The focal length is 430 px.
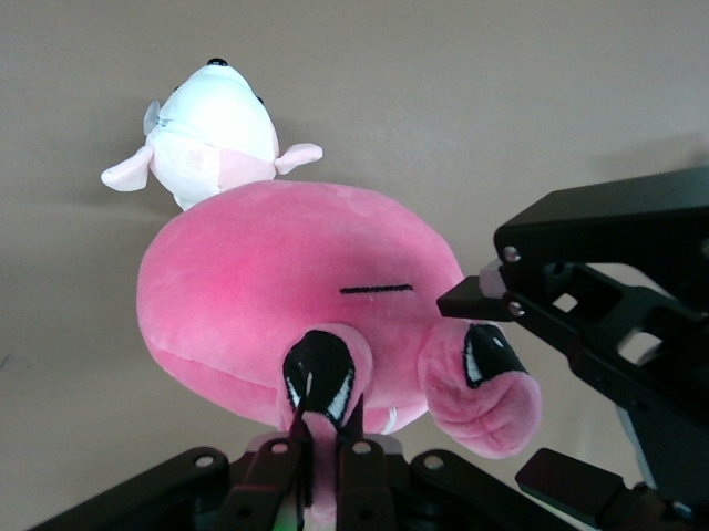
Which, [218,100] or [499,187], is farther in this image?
[499,187]

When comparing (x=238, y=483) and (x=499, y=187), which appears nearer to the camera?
(x=238, y=483)

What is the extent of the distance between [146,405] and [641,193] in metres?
0.528

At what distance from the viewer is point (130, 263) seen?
1.522ft

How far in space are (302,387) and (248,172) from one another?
23.6 centimetres

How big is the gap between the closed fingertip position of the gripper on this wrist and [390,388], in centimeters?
2.9

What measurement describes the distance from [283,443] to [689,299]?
0.114 m

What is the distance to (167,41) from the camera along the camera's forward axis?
43.7cm

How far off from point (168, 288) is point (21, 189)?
0.361 meters

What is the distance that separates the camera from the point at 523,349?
0.635 metres

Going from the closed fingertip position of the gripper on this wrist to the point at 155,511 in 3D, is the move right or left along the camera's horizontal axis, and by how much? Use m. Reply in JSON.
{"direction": "left", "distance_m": 0.035}

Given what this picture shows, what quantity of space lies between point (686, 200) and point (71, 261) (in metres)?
0.512

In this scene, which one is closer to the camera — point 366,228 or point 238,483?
point 238,483

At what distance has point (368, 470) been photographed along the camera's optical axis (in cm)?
10.7

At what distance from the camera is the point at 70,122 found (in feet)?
1.392

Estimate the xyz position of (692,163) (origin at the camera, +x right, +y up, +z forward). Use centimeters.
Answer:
(53.7, 17.2, 68.3)

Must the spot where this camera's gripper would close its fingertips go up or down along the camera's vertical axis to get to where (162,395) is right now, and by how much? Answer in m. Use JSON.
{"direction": "down", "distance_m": 0.084}

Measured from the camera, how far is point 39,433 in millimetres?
467

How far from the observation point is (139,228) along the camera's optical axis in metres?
0.460

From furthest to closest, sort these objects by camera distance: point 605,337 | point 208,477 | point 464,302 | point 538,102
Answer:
point 538,102 > point 464,302 > point 605,337 > point 208,477

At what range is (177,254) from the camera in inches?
7.37

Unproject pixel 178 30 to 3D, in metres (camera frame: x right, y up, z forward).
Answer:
(-0.184, 0.247, 0.437)

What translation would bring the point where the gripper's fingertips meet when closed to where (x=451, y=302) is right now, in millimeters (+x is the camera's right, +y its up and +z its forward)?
(48, 49, 7)

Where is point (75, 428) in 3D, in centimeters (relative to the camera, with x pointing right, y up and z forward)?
(-31.7, -17.8, 47.7)

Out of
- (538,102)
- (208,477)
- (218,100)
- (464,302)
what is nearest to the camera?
(208,477)

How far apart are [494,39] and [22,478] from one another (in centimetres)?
75.9

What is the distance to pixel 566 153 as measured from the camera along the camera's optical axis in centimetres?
60.7
